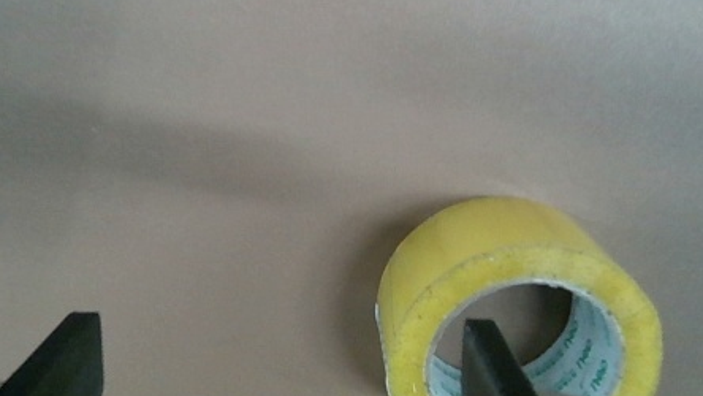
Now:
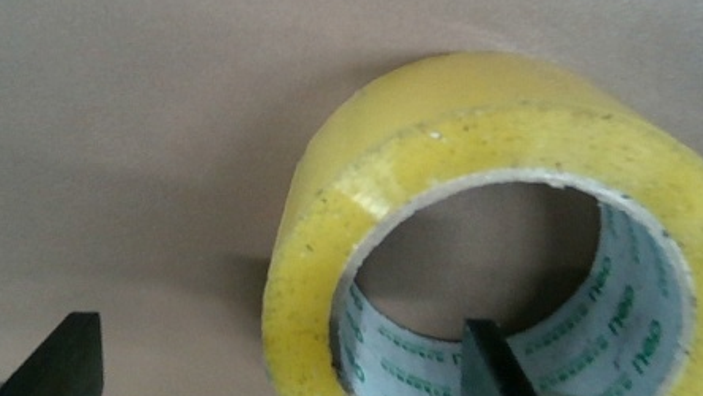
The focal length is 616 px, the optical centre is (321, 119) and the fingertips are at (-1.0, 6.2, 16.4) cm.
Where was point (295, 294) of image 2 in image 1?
[408, 342]
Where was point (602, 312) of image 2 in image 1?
[572, 355]
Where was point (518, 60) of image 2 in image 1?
[528, 206]
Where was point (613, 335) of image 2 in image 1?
[579, 368]
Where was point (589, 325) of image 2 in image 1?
[565, 362]
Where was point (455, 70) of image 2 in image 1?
[494, 213]
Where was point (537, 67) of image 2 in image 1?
[539, 211]
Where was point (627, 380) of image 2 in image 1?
[587, 395]
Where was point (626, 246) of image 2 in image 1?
[587, 317]
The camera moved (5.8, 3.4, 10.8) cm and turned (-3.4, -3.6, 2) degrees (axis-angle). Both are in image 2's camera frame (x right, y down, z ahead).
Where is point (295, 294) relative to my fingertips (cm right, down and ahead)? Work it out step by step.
In image 1: (408, 342)
Lens distortion: small
Without the rotation = (408, 342) rotated by (3.4, 3.6, -2) degrees = (453, 300)
Disparity in x = 453 - 295 = 158 px
Pixels from centre = 453 - 321 = 132 px
Depth = (focal length * move right - pixels from centre * move ahead) / disparity = (616 * 5.8 - 132 * 10.8) / 158 = (3572.8 - 1425.6) / 158 = 2147.2 / 158 = 13.6 cm
Right of the camera = (x - centre x) * depth / focal length = (295 - 321) * 13.6 / 616 = -0.6 cm
Down from the camera = (y - centre y) * depth / focal length = (294 - 119) * 13.6 / 616 = 3.9 cm
From the fingertips = (right, down, depth) - fingertips = (-0.6, 3.9, 13.6) - (-1.0, 6.2, 16.4) = (0.4, -2.3, -2.8) cm
Between the fingers? no
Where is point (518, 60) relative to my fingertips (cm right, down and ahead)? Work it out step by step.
In image 1: (528, 206)
Lens distortion: small
Without the rotation = (528, 206) rotated by (3.4, 3.6, -2) degrees = (573, 163)
Disparity in y = 163 - 60 = 103 px
Pixels from centre = 163 - 119 = 44 px
Depth = (focal length * move down - pixels from centre * move ahead) / disparity = (616 * 3.4 - 44 * 10.8) / 103 = (2094.4 - 475.2) / 103 = 1619.2 / 103 = 15.7 cm
Right of the camera = (x - centre x) * depth / focal length = (518 - 321) * 15.7 / 616 = 5.0 cm
Down from the camera = (y - centre y) * depth / focal length = (60 - 119) * 15.7 / 616 = -1.5 cm
From the fingertips = (right, down, depth) - fingertips = (5.0, -1.5, 15.7) - (-1.0, 6.2, 16.4) = (6.0, -7.7, -0.7) cm
Between the fingers? no
